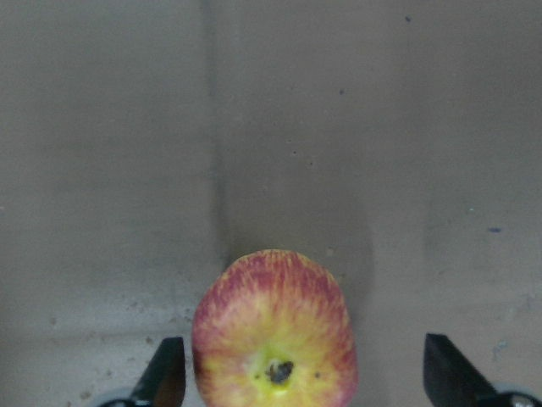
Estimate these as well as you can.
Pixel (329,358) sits 12.9 cm from the camera.
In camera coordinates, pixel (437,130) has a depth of 18.8 cm.
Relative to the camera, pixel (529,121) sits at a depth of 18.9 cm.
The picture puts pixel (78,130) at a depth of 18.5 cm.
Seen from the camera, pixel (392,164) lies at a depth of 18.8 cm.
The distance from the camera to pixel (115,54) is 18.3 cm.
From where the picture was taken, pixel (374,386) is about 19.2 cm away.
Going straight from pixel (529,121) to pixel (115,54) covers 20.0 cm.
